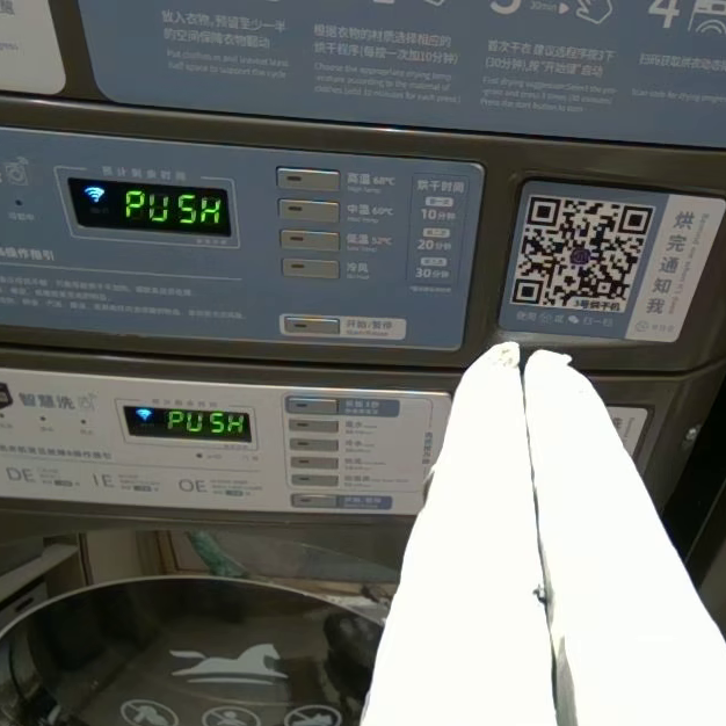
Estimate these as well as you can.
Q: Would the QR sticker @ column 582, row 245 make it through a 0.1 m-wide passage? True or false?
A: true
